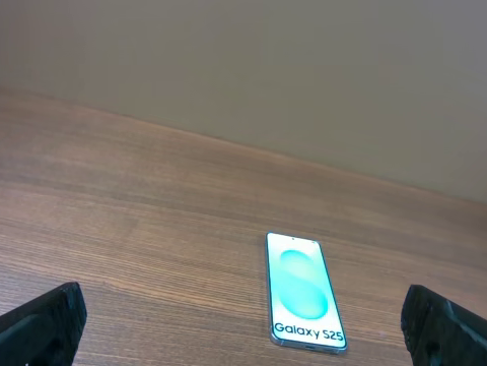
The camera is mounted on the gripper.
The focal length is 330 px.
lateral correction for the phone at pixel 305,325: right
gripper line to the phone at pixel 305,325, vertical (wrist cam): 7.0 inches down
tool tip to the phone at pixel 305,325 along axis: 5.6 inches
